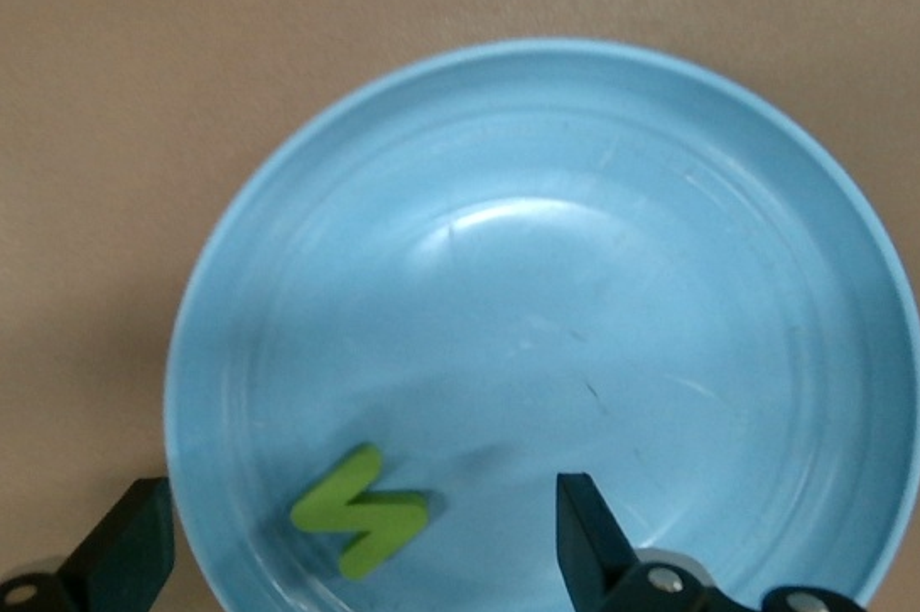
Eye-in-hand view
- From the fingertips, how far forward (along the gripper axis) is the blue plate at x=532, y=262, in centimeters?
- 2.8 cm
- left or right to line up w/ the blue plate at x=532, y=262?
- right
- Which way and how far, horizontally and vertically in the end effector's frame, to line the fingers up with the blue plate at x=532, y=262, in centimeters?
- 4.7 cm to the right, 5.4 cm up
